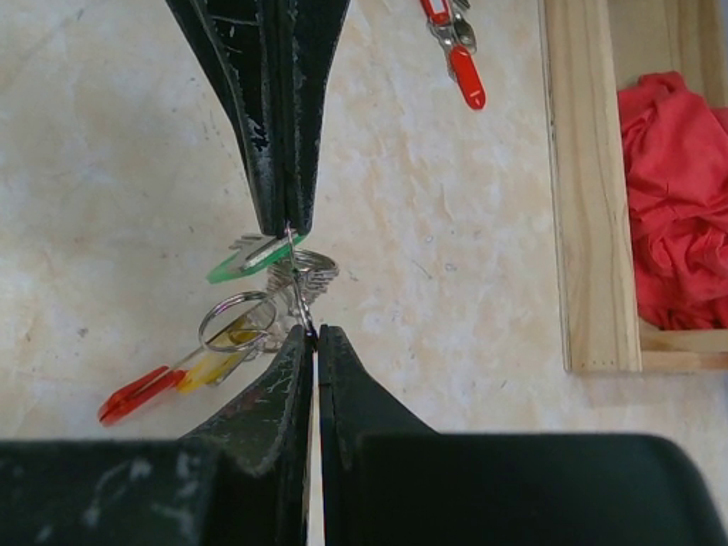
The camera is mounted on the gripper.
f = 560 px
- Compute the depth difference, the point at column 586, row 360 minus the point at column 75, row 54.
A) 9.0 centimeters
B) 32.3 centimeters
C) 4.7 centimeters
D) 17.0 centimeters
- D)
- What is the distance between the camera and the point at column 301, row 409?
A) 5.6 centimeters
B) 3.5 centimeters
C) 8.9 centimeters
- C)
- The point at column 20, row 226 — depth?
A) 14.1 centimeters
B) 22.8 centimeters
- B)
- camera to the point at column 643, row 326 distance pls
A) 23.4 centimeters
B) 49.8 centimeters
- B)
- Not the pixel distance, the real one: how far is the point at column 676, row 292 from the point at column 583, row 402?
A) 12.1 centimeters
B) 22.1 centimeters
C) 3.6 centimeters
D) 6.6 centimeters
- A)
- How far off is the point at column 676, row 292 from whoever took this picture?
A) 46.6 centimeters
B) 21.7 centimeters
- A)
- Roughly how far is the point at column 301, row 409 from the point at column 20, row 226 in the actual scene?
A) 2.7 centimeters
B) 5.3 centimeters
C) 20.0 centimeters
D) 10.3 centimeters
- C)
- distance from camera to the point at column 583, row 402?
A) 44.4 centimeters
B) 28.0 centimeters
- A)
